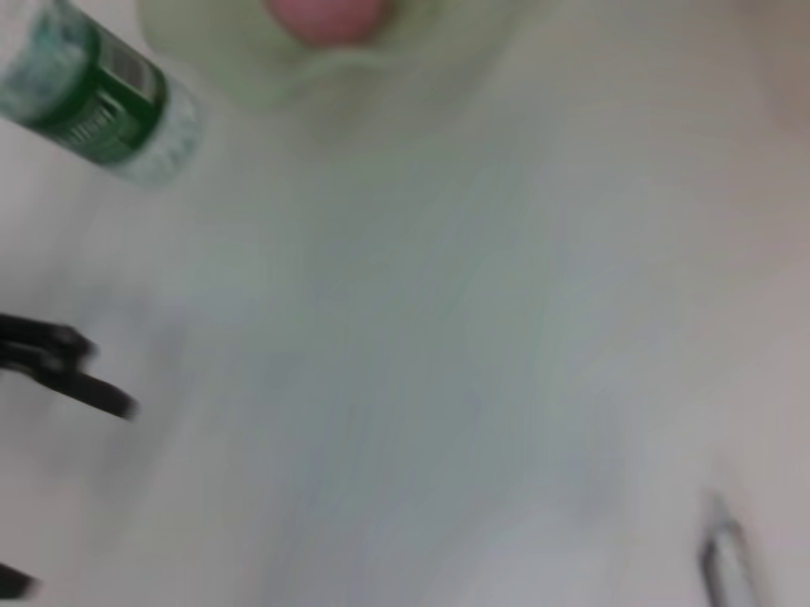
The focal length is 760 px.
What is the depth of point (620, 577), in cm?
27.3
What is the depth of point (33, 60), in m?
0.32
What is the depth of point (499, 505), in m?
0.30
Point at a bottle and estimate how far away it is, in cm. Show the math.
Location: (95, 95)
Edges: (62, 146), (116, 37)
Apparent size = √((116 − 62)² + (146 − 37)²) = 122 px
True size ≈ 5.6 cm
Depth = focal length × true size ÷ apparent size = 760 × 5.6 ÷ 122 = 34.9 cm
